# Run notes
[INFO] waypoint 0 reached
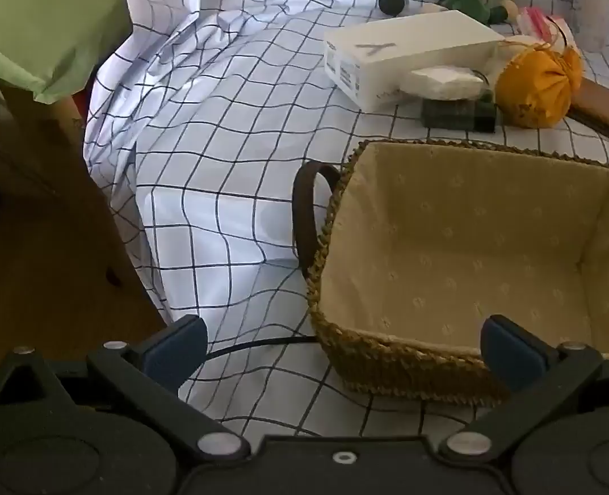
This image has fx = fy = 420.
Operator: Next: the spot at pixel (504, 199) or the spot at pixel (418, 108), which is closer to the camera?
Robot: spot at pixel (504, 199)
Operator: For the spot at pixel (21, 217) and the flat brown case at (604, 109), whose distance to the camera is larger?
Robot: spot at pixel (21, 217)
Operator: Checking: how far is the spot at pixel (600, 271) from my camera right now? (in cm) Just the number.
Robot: 27.5
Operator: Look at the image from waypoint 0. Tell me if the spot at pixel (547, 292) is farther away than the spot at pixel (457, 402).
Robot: yes
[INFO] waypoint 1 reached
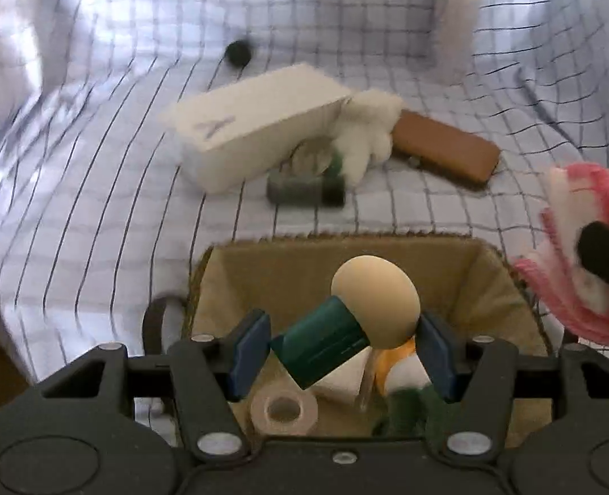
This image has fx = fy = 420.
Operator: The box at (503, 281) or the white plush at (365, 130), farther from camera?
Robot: white plush
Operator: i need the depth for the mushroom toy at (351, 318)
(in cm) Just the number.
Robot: 13.7
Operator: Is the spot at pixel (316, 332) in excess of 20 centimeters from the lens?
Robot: no
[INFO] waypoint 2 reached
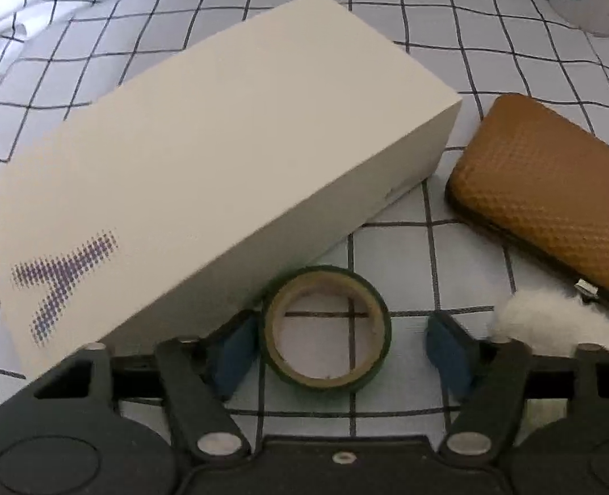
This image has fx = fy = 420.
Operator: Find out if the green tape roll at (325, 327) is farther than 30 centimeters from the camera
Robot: no
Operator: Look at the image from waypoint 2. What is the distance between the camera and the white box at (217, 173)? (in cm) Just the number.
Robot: 12.9
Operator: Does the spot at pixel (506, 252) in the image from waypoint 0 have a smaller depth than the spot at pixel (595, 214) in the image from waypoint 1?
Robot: no
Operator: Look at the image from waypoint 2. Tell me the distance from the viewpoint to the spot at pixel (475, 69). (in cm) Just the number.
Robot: 21.1
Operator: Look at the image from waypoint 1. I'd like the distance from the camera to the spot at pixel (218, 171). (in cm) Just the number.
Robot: 36.5
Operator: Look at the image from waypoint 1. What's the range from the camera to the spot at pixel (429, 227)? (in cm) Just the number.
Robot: 35.2
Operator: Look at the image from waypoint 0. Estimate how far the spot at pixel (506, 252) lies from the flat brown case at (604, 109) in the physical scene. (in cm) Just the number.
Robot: 19.0
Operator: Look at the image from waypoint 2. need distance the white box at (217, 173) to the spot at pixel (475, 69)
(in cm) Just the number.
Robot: 16.7
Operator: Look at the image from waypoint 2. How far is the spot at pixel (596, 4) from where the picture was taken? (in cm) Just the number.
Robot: 20.7
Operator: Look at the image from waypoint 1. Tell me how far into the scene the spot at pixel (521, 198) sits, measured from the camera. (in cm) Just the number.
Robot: 37.2
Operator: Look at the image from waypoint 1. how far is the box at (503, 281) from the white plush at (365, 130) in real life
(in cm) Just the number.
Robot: 19.2
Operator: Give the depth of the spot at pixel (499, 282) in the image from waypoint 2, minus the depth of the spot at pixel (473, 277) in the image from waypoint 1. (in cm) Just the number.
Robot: -15.9
